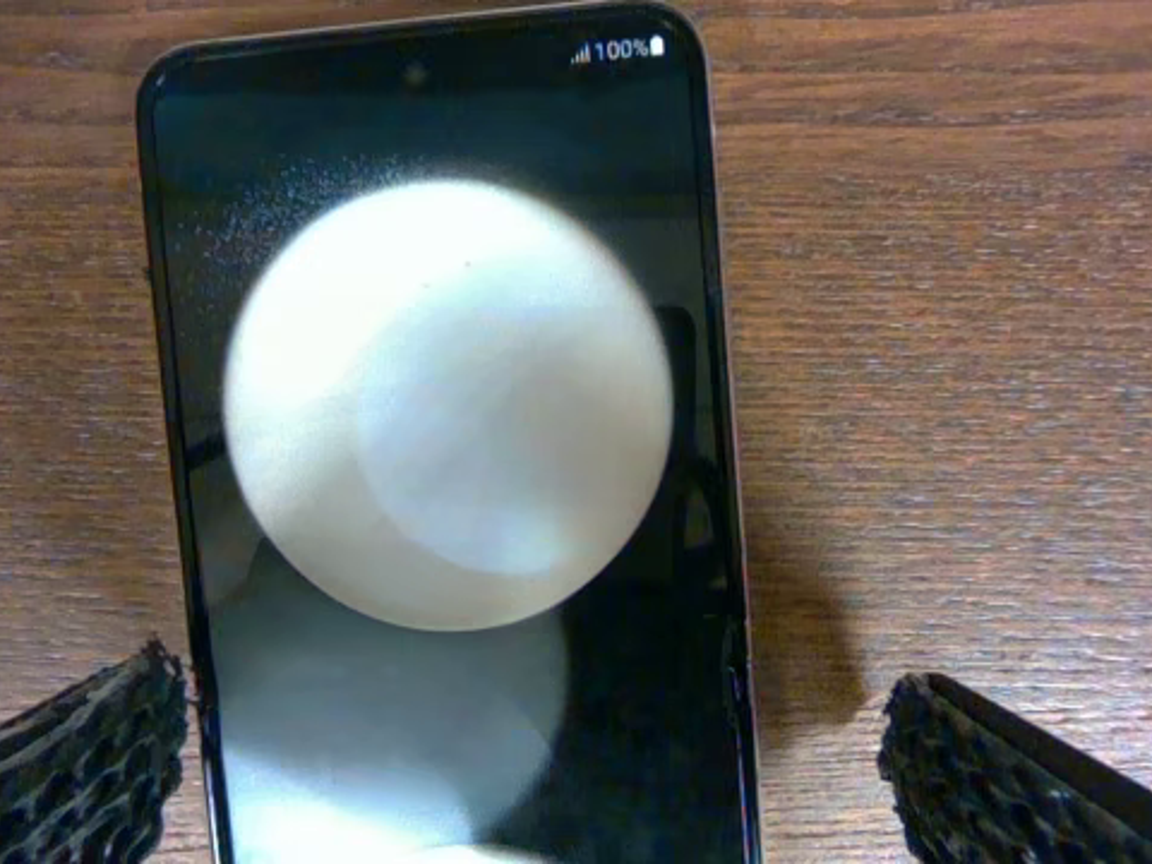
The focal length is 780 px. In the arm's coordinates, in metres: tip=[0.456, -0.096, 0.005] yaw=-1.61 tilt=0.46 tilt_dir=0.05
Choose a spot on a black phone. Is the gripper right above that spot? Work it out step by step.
Black phone: pixel (622, 685)
Going straight down, the gripper lands at: (546, 684)
Offset right in the image ≈ 0.011 m
Offset up in the image ≈ 0.000 m
Image right, in the arm's axes = (cos(yaw), sin(yaw)) = (cos(-1.61), sin(-1.61)) = (-0.039, -0.999)
Image up, in the arm's axes = (-sin(yaw), cos(yaw)) = (0.999, -0.039)
Move = offset right × image right + offset up × image up = 0.011 × (-0.039, -0.999) + 0.000 × (0.999, -0.039) = (0.000, -0.011) m
Target = tip + move = (0.456, -0.096) + (0.000, -0.011) = (0.456, -0.107) m
Distance to move = √(0.000² + (-0.011)²) = 0.011 m
Lined up (within 0.02 m)? 0.011 < 0.02, so yes
